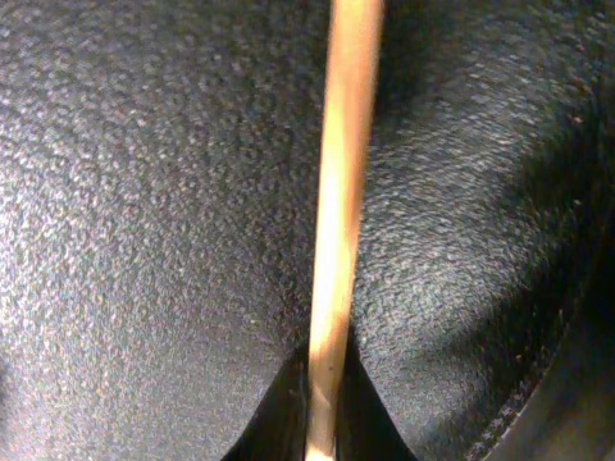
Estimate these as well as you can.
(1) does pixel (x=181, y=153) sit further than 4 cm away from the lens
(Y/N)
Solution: Y
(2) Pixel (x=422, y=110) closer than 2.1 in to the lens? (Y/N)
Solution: N
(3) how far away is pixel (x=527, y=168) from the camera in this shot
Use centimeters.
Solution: Roughly 7.5 cm.
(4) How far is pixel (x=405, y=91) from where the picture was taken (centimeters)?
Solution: Its depth is about 7.1 cm.
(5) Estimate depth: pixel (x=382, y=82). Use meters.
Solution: It's roughly 0.070 m from the lens.
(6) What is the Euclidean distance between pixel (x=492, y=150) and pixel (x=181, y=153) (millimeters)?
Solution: Roughly 57 mm in a straight line.
